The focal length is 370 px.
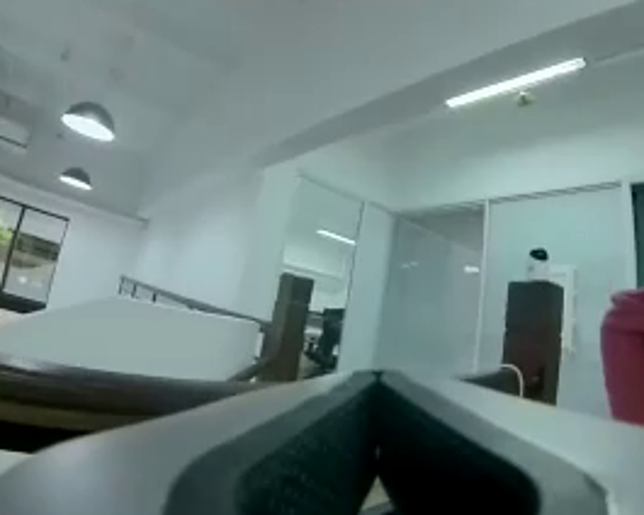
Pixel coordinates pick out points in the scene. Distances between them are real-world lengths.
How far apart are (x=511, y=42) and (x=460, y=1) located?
1.356ft

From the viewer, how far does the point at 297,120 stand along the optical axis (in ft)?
6.79

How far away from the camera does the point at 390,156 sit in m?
3.90

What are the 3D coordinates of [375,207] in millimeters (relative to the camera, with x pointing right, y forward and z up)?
(555, 3775, 519)

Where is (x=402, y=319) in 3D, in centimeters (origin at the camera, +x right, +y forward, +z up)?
(77.2, 353.7, -62.0)

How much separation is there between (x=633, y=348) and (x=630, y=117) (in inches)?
118.22

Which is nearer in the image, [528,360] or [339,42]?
[528,360]

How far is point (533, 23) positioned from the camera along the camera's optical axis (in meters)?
0.96

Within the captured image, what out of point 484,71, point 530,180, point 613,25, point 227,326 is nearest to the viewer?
point 613,25

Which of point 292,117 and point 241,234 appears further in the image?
point 241,234

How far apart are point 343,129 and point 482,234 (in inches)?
69.14

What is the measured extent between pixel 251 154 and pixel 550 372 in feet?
7.43

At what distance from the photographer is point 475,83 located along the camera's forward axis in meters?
1.32

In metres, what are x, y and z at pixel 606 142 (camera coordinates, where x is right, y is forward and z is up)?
(2.179, 2.208, 0.836)

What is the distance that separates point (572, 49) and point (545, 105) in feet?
6.74

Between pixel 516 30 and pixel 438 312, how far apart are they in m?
2.59

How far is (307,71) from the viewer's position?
2152 millimetres

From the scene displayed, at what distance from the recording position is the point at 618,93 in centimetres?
213.6

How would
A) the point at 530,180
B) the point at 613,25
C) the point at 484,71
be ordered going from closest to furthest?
the point at 613,25, the point at 484,71, the point at 530,180

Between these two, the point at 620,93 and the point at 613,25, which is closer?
the point at 613,25

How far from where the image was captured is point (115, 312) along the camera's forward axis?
1.47 m

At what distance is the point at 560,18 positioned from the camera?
88.5cm

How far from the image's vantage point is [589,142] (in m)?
2.31
